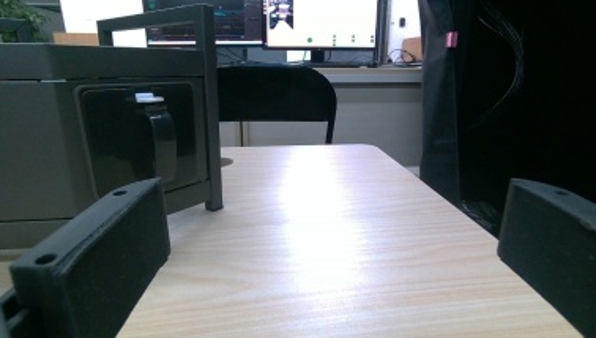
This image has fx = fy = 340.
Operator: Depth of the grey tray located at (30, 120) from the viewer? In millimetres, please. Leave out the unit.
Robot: 131
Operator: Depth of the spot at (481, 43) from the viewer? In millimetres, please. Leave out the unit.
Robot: 1225
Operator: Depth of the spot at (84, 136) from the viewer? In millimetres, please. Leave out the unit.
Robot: 136
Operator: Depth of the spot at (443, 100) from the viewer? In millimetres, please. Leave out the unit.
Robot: 1244
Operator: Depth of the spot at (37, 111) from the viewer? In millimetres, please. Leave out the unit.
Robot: 130
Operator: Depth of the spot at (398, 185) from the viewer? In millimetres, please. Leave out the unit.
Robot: 247
